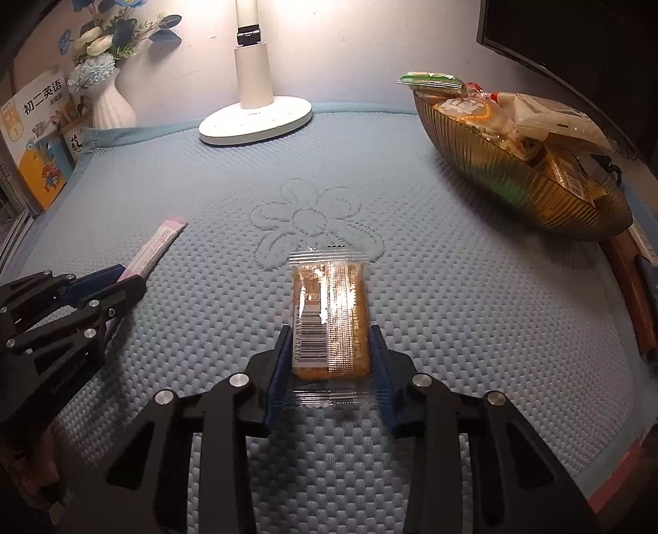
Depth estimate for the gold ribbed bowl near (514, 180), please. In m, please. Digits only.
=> 0.133
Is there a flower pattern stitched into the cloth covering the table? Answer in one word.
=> Yes
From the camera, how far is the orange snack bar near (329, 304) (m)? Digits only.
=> 0.124
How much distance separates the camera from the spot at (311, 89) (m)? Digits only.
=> 0.347
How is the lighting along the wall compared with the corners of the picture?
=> Bright wall, darker corners
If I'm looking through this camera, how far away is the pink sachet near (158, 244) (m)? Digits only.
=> 0.167
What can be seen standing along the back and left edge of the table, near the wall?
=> Books, a flower vase and a white stand
